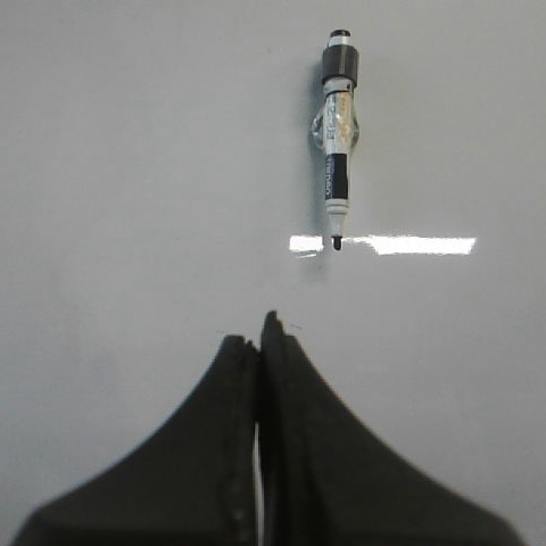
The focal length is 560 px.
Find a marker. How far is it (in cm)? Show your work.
Pixel: (336, 131)
Edges: (335, 31), (335, 248)
Span in the image = 248 - 31 = 217 px
Actual span ≈ 13.6 cm
Distance = focal length · actual span / span in the image = 560 · 13.6 / 217 = 35.1 cm
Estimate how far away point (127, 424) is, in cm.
35.1
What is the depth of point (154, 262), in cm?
35.8
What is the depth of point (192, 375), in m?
0.354
